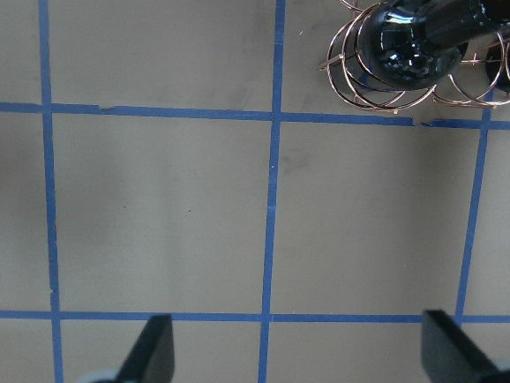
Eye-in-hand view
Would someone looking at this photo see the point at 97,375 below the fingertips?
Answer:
yes
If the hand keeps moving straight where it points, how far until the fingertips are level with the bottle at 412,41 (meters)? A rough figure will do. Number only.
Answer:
0.12
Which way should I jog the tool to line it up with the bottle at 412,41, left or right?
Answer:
right
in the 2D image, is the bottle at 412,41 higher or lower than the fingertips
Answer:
higher
